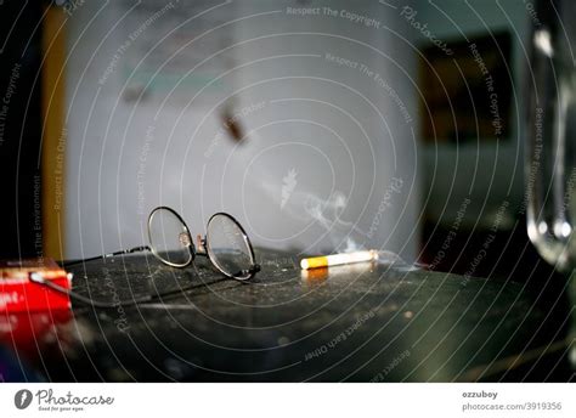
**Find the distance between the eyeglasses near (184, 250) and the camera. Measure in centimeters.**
67.8cm, roughly.

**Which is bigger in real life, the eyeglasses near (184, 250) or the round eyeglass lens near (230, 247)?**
The eyeglasses comes out bigger.

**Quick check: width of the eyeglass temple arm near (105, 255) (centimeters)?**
That'd be about 0.4cm.

